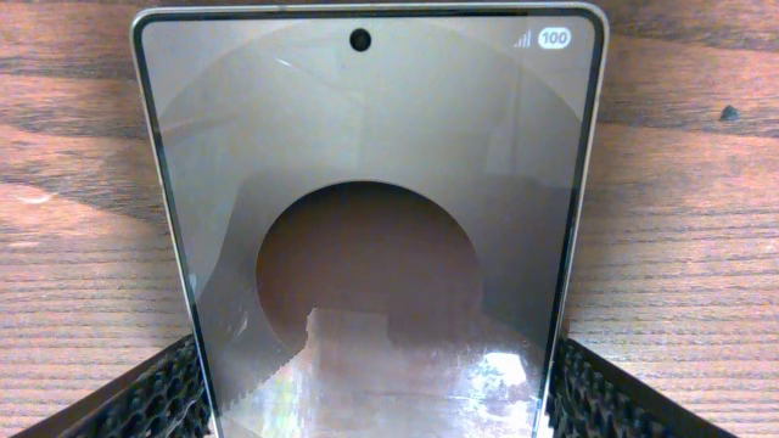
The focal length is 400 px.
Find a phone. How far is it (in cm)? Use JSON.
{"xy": [371, 128], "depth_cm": 6.8}
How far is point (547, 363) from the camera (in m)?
0.087
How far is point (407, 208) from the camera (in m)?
0.073
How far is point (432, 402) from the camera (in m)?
0.090
